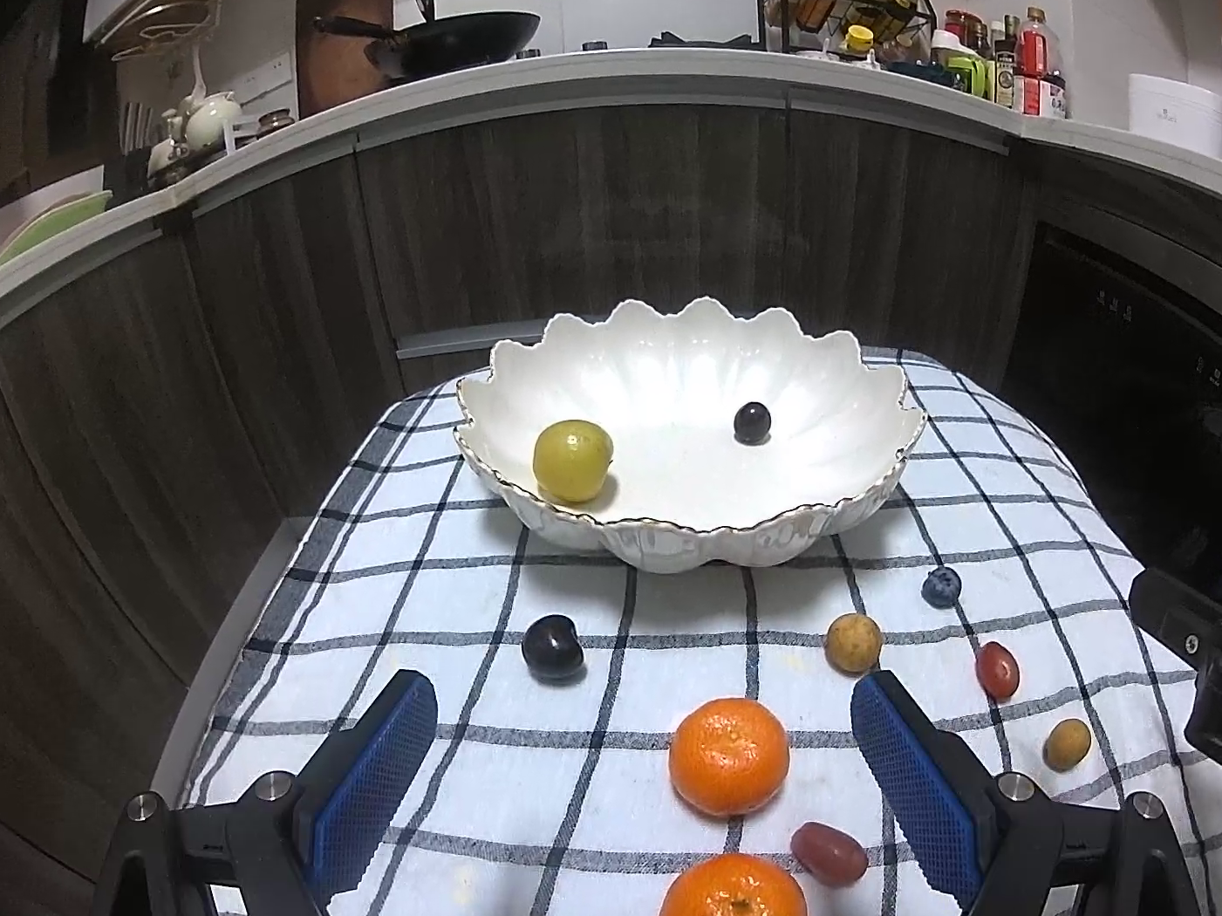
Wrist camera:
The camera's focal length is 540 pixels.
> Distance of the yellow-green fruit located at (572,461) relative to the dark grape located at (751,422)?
Approximately 0.133 meters.
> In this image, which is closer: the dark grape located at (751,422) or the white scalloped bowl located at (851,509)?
The white scalloped bowl.
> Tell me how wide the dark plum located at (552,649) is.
Approximately 0.025 meters.
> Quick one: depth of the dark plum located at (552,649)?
Approximately 0.225 meters.
